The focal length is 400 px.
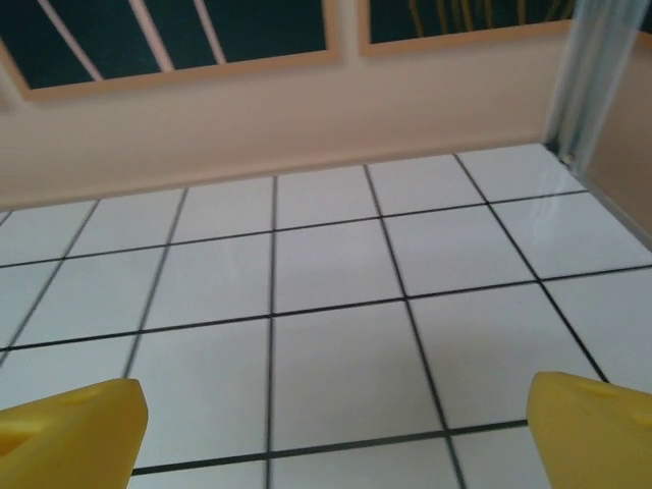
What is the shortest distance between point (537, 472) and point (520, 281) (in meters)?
0.135

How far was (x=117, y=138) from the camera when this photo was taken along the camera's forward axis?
17.39 inches

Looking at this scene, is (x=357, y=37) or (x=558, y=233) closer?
(x=558, y=233)

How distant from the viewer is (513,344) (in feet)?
0.847

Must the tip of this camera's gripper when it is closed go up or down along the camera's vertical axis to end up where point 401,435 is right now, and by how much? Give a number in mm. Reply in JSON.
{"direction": "down", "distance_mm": 70}

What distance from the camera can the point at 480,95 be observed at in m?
0.444

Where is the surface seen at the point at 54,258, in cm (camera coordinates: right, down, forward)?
(-25.5, 0.9, 37.4)

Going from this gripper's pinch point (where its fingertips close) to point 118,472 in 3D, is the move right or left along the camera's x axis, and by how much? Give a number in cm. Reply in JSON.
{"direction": "left", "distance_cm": 4.6}

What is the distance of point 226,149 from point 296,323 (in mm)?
255

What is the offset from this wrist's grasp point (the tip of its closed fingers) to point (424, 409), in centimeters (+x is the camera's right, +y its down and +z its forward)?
(5.5, 5.9, 14.0)

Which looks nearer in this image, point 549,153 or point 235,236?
point 235,236

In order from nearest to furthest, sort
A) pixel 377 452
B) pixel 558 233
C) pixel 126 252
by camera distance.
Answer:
pixel 377 452 < pixel 558 233 < pixel 126 252

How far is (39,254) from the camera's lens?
1.254ft

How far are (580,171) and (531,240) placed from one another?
0.201m

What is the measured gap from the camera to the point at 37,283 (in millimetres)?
351

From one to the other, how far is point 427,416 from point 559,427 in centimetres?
16.1

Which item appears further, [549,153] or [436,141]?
[436,141]

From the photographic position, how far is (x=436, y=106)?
0.447m

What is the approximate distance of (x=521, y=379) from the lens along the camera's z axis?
0.241m

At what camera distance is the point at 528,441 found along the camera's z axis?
0.214 metres

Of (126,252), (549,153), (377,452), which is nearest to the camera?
(377,452)

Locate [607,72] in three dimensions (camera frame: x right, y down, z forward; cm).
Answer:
(28.6, -17.8, 40.3)

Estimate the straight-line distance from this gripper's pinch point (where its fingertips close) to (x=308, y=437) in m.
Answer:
0.153

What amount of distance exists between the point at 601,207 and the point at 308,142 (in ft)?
0.976

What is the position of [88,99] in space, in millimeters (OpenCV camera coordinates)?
(-248, -156, 415)

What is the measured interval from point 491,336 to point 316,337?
11.7 centimetres

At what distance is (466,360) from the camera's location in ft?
0.834
